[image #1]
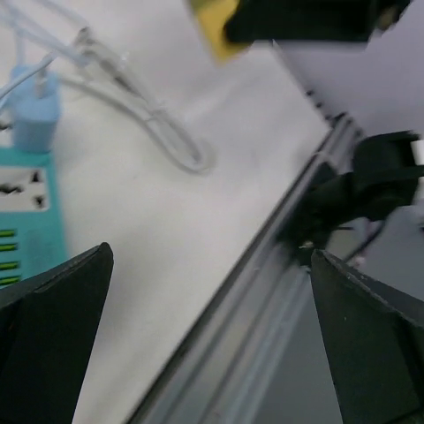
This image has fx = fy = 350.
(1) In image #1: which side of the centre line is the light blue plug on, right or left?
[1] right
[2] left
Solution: [2]
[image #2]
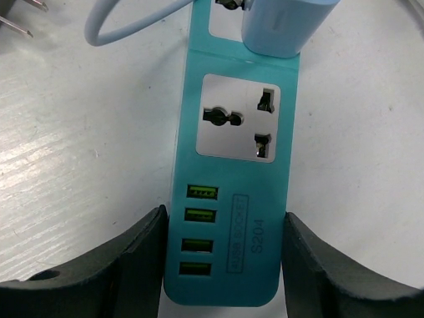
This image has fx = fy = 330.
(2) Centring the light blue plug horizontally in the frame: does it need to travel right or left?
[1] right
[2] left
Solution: [2]
